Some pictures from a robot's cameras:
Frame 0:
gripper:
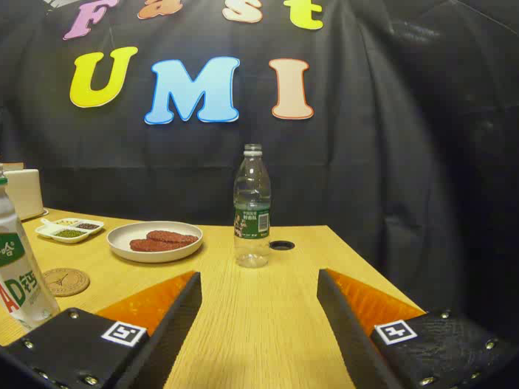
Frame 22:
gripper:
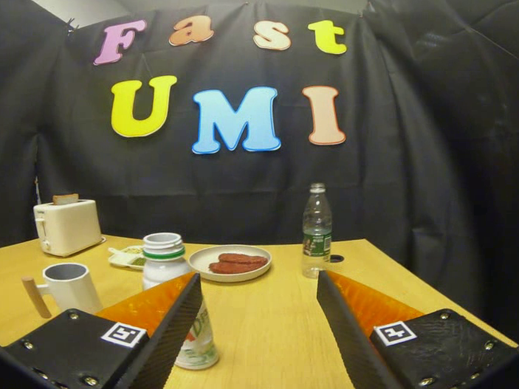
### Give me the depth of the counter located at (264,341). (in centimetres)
27.7 cm

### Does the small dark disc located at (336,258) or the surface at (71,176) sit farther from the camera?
The surface at (71,176)

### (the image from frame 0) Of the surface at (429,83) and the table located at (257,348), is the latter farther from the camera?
No

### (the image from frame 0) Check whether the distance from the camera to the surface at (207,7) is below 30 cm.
No

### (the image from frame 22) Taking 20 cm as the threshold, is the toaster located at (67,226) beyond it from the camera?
Yes

